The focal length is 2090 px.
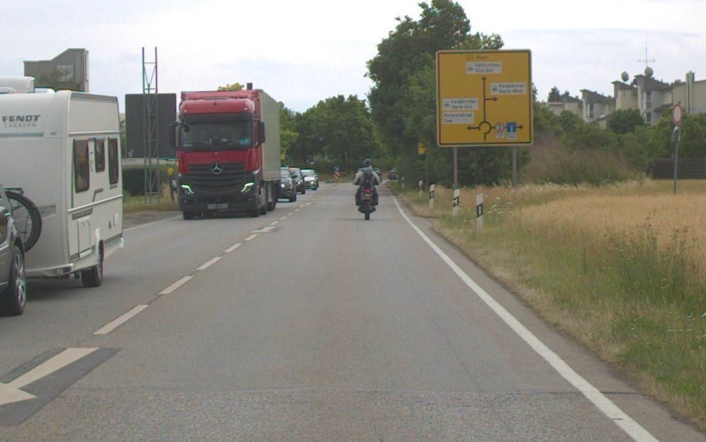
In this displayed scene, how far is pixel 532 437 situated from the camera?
1164cm

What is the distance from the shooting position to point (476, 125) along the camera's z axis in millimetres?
76845

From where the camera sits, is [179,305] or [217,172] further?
[217,172]

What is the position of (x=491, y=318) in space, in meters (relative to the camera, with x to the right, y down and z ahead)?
(1.38, 0.96, 20.66)

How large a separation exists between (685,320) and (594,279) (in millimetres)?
7975

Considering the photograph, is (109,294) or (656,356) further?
(109,294)

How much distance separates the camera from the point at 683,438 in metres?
11.6

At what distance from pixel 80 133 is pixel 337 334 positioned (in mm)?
7444

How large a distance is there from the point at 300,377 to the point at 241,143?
5020cm

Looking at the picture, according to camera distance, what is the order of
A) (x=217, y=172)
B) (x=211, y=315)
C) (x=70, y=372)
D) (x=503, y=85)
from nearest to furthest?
(x=70, y=372) → (x=211, y=315) → (x=217, y=172) → (x=503, y=85)

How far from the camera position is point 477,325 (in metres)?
20.0

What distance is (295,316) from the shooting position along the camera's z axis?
20.8 m

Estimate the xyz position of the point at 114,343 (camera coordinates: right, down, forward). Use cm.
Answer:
(-201, 103, 1763)

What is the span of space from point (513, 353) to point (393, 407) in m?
4.05

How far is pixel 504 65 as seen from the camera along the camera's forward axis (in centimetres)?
7675

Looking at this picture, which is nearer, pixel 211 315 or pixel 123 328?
pixel 123 328

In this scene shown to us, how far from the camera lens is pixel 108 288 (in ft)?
84.4

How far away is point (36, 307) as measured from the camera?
22.2 metres

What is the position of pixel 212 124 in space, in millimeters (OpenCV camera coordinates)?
(-4461, -3061, 66556)

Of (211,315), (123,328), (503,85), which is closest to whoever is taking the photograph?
(123,328)

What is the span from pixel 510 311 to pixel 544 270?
6.18 meters

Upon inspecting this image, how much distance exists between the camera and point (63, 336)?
1850 centimetres

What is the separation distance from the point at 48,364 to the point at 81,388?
5.74 ft
